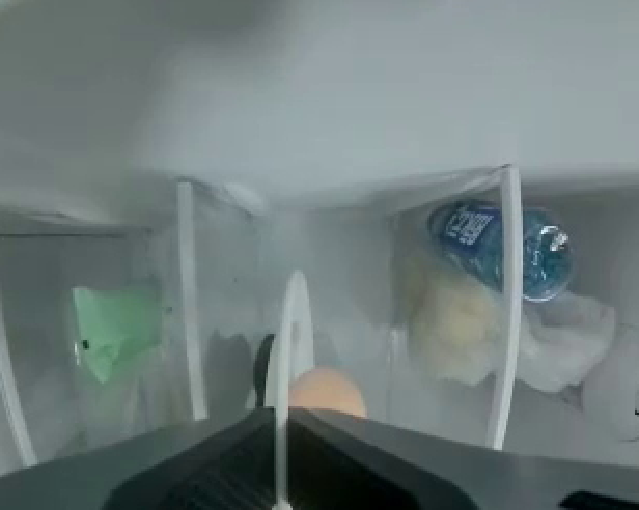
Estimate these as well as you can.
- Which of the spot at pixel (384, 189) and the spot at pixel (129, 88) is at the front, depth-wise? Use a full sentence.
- Comparing the spot at pixel (384, 189) with the spot at pixel (129, 88), the nearer to the camera is the spot at pixel (129, 88).
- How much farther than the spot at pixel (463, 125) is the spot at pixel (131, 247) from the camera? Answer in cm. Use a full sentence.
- The front-to-back separation from the spot at pixel (463, 125) back to the spot at pixel (131, 247) is 30.5 cm.
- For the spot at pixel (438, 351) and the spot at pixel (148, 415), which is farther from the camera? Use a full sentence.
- Comparing the spot at pixel (438, 351) with the spot at pixel (148, 415), the object at greater depth is the spot at pixel (148, 415).
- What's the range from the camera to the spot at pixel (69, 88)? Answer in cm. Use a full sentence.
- The spot at pixel (69, 88) sits 6.1 cm from the camera.
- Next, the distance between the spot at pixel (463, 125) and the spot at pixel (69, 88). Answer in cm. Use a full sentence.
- The 3D distance between the spot at pixel (463, 125) and the spot at pixel (69, 88) comes to 13.4 cm.
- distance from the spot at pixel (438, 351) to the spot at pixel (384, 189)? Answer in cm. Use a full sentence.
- The direct distance between the spot at pixel (438, 351) and the spot at pixel (384, 189) works out to 17.7 cm.
